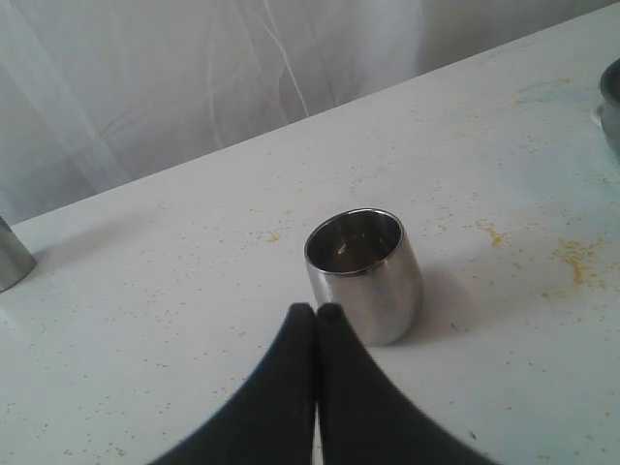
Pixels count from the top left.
the small steel cup span across (centimetres): 7.2
